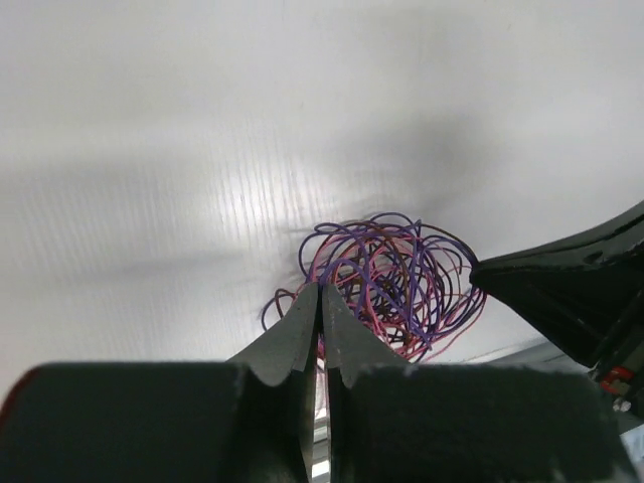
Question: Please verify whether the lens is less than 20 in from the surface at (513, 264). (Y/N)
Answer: Y

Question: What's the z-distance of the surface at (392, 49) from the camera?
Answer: That's 26.5 cm.

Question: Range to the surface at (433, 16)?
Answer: 27.1 cm or so.

